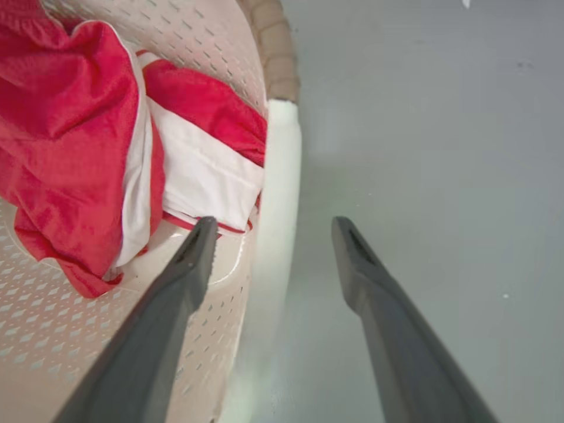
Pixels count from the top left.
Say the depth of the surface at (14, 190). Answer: It's about 18.6 centimeters away.
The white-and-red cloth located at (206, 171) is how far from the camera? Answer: Roughly 20.8 centimeters.
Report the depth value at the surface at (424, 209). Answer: Approximately 25.7 centimeters.
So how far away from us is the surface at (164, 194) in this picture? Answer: Its depth is about 21.0 centimeters.
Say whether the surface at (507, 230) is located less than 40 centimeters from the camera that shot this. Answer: yes
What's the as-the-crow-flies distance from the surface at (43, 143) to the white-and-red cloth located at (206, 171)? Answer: I'd say 10.5 centimeters.
